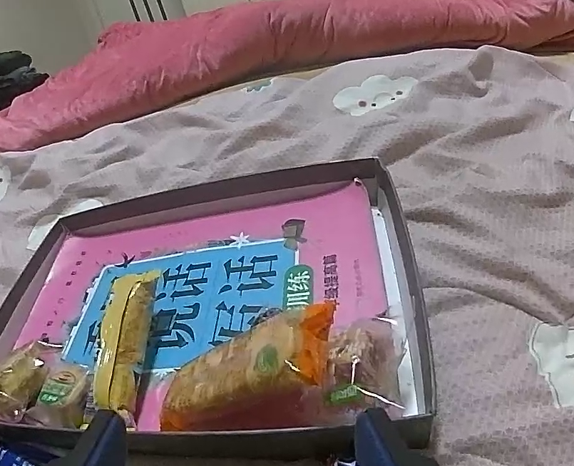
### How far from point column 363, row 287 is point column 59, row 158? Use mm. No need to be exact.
458 millimeters

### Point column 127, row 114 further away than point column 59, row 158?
yep

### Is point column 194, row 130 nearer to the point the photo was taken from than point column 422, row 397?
nope

